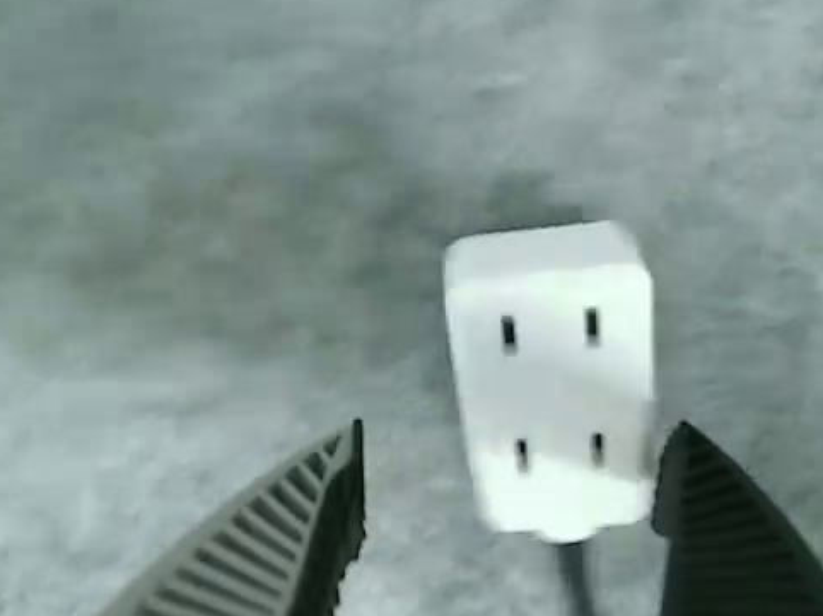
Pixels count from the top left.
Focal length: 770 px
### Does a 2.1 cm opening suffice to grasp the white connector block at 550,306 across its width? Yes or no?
No.

